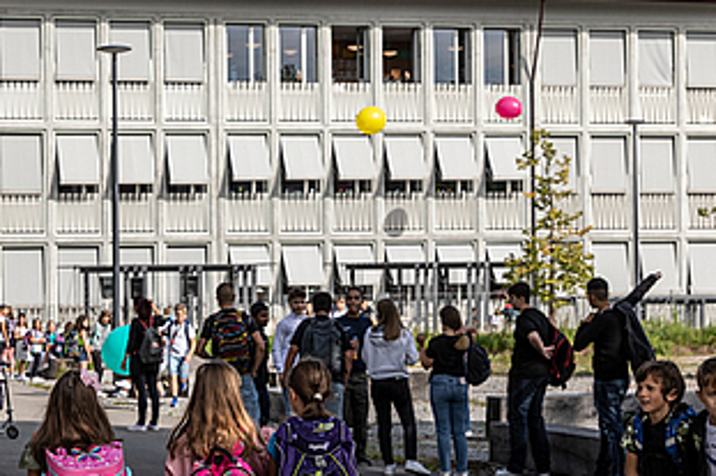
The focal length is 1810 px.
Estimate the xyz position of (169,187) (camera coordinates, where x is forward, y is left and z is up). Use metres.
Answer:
(53.20, 5.57, 1.49)

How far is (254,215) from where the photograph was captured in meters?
54.0

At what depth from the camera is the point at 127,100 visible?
5334 cm

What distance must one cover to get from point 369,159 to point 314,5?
197 inches

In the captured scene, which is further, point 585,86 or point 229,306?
point 585,86

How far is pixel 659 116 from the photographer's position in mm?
57983

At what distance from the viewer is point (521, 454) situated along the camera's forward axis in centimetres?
1710

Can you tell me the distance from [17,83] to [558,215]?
15968 millimetres

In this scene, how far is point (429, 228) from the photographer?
55595 millimetres

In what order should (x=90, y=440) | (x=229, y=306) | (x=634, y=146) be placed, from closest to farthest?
(x=90, y=440)
(x=229, y=306)
(x=634, y=146)

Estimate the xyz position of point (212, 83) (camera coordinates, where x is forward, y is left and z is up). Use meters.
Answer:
(54.00, 4.34, 4.62)

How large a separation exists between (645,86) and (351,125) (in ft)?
32.1

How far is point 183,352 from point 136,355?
258 inches

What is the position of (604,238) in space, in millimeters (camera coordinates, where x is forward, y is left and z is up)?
(56959, -7602, 11)

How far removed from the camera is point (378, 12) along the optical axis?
183 ft

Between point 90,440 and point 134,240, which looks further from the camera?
point 134,240

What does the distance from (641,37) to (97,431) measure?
5158cm

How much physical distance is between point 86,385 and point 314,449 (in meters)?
1.06

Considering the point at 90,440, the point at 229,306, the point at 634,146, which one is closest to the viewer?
the point at 90,440

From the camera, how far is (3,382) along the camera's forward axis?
16.1m

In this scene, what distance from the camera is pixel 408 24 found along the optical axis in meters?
56.0

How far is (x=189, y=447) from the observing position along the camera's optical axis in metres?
7.85

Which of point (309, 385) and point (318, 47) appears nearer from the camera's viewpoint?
point (309, 385)
